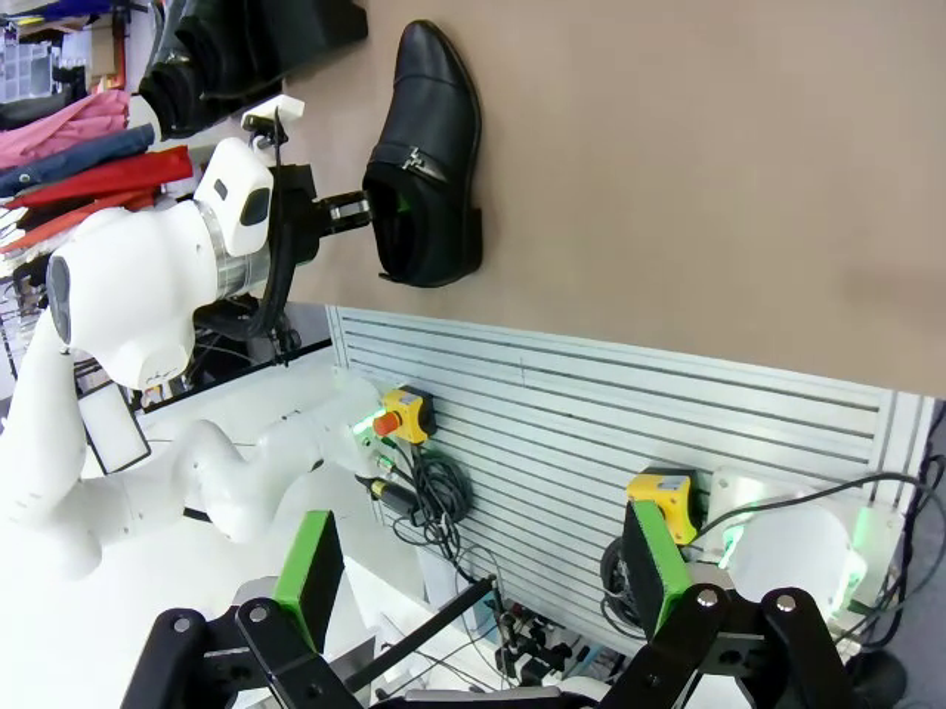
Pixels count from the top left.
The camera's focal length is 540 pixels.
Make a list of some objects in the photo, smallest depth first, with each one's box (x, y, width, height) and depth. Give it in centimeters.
- black leather shoe: [364, 21, 118, 266]; 47.0 cm
- pink folded cloth: [0, 90, 130, 80]; 151.4 cm
- dark blue folded cloth: [0, 124, 155, 74]; 158.3 cm

